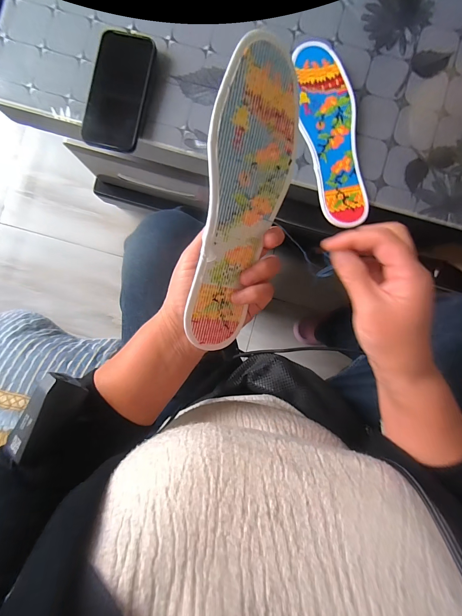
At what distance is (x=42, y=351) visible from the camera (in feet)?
1.779

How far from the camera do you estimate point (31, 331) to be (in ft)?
1.895

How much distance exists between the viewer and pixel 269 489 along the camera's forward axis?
0.622 feet

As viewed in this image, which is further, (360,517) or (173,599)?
(360,517)

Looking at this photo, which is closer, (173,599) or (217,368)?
(173,599)

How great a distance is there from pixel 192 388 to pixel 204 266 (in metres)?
0.214

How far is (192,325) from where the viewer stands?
0.823 ft

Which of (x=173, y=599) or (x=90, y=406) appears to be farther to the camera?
(x=90, y=406)

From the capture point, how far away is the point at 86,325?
949mm

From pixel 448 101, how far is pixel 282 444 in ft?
1.614

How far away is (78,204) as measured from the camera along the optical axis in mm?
918

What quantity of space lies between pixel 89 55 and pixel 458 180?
523mm

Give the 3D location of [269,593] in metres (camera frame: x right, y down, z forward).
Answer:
(0.020, 0.147, 0.153)

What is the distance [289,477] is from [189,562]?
7.5 cm

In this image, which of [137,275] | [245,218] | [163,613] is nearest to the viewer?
[163,613]

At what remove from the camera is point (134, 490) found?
189 millimetres

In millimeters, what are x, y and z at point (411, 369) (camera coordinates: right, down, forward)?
(144, 49, 237)

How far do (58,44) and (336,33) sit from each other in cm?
37.9

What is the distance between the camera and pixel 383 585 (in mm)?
163

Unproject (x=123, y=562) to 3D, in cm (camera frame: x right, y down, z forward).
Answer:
(-5.6, 13.2, 15.4)

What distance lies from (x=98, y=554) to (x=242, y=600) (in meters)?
0.079

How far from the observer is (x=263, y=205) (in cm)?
25.4

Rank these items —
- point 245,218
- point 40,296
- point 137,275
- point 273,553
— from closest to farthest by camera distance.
1. point 273,553
2. point 245,218
3. point 137,275
4. point 40,296
